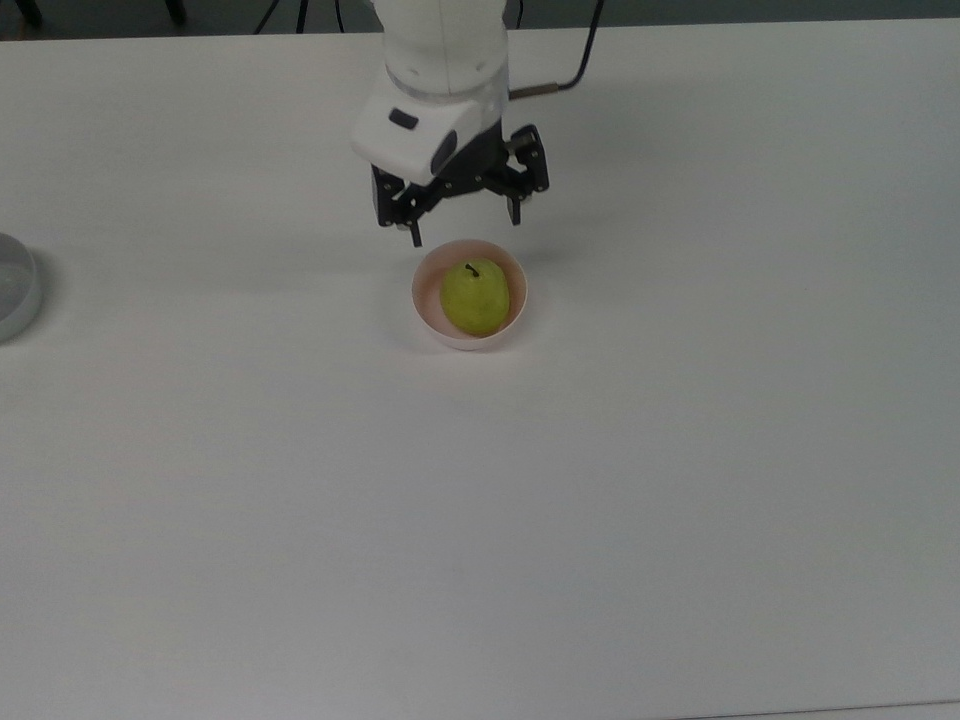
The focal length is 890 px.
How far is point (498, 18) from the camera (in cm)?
57.9
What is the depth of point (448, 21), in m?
0.550
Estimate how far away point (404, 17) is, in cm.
55.1
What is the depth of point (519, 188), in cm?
77.1
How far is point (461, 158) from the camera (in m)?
0.676
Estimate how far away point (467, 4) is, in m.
0.544
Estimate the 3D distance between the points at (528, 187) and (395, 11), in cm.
25.5
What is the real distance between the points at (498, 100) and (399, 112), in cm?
7.4
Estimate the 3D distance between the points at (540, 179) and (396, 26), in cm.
23.3
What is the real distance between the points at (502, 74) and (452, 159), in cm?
8.2
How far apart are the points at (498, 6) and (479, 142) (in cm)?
11.9
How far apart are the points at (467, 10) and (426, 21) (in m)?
0.026
